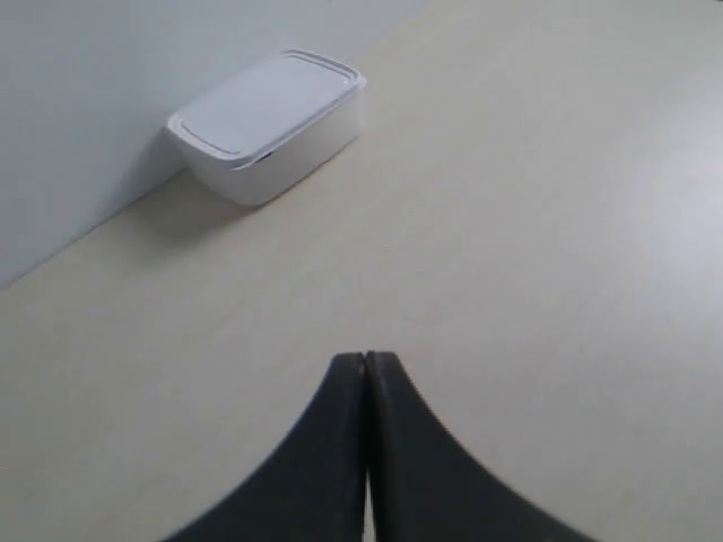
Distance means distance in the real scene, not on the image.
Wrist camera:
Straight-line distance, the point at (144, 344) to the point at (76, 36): 10.3 inches.
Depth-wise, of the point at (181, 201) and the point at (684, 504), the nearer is the point at (684, 504).
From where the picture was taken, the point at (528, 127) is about 22.7 inches away.
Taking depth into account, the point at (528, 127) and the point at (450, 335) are 10.7 inches apart.
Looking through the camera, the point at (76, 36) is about 18.4 inches away.
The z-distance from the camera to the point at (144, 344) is 17.7 inches.
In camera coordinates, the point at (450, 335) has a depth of 16.3 inches.
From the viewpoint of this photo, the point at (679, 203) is 18.7 inches away.
